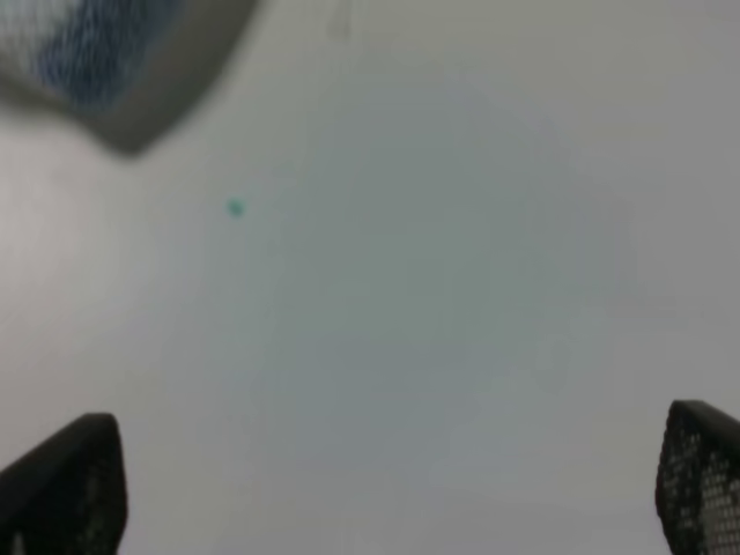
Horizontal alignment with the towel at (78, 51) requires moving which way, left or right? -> Left.
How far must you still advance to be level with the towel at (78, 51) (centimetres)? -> Roughly 21.9 cm.
